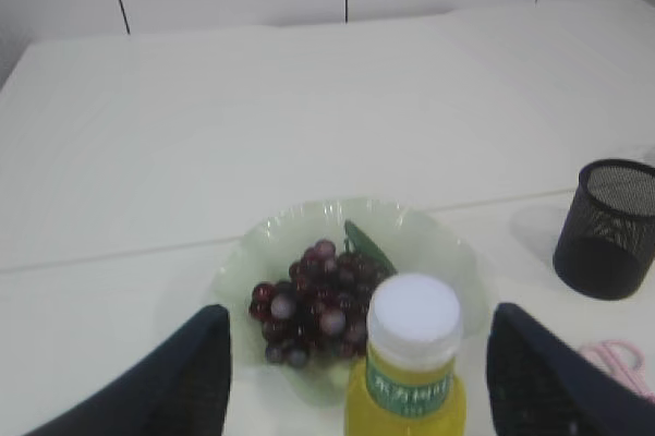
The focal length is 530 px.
**Question:** In the OpenGL convention, where the camera looks down the negative z axis, which object has a z value nearer to zero, the pink scissors or the bottle located at column 405, row 396?
**Answer:** the bottle

**Question:** Moving straight at a fixed speed, which of the bottle located at column 405, row 396 or the grape located at column 281, row 304 would take the camera fewer seconds to touch?
**Answer:** the bottle

**Question:** Which way would a fan aimed from the grape located at column 281, row 304 at the bottle located at column 405, row 396 push the air, left or right as seen by the camera?
**Answer:** right

**Question:** From the camera's view, the space between the bottle located at column 405, row 396 and the pink scissors lies on which side of the pink scissors, right or left?
**Answer:** left

**Question:** In a frame centered on the pink scissors with image x pointing right, is the x coordinate of the grape located at column 281, row 304 negative or positive?
**Answer:** negative

